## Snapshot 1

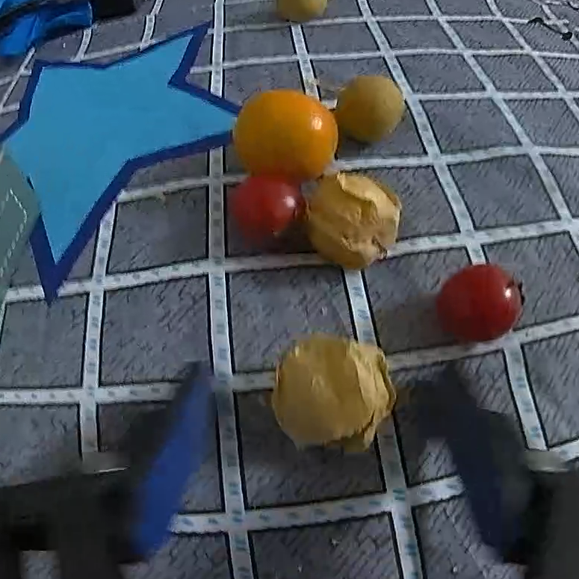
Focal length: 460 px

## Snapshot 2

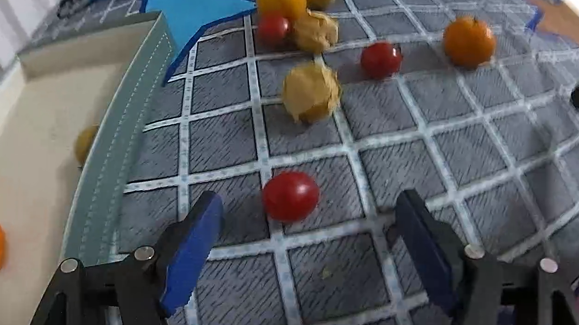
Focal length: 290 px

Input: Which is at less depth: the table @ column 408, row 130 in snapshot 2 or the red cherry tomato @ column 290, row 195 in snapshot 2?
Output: the red cherry tomato
